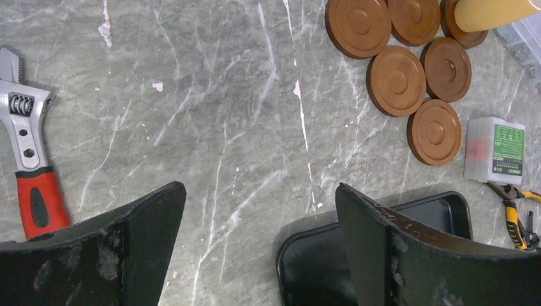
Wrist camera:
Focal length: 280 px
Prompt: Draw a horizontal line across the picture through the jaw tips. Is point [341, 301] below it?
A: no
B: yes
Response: B

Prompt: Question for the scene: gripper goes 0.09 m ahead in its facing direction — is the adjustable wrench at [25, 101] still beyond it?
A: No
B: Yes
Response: B

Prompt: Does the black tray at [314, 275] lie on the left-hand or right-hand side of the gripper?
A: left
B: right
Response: B

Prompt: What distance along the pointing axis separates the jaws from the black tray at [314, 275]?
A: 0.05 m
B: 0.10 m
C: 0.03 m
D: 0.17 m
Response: C

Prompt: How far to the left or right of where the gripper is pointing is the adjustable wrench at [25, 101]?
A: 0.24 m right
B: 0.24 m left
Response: B

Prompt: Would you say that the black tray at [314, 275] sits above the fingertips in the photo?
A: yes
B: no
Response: B

